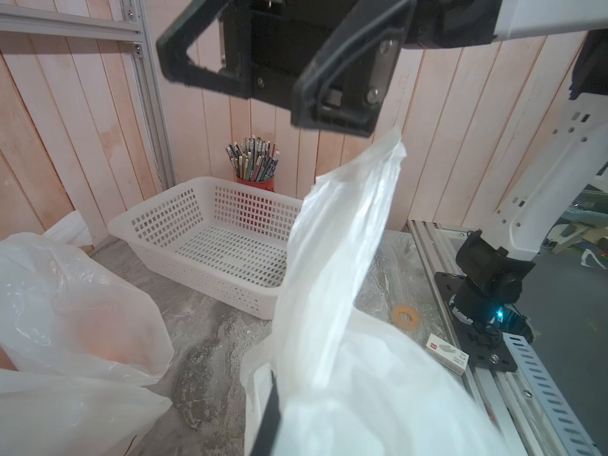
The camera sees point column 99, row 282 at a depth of 26.3 cm.
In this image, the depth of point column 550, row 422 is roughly 34.0 cm.
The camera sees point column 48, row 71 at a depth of 43.2 cm.
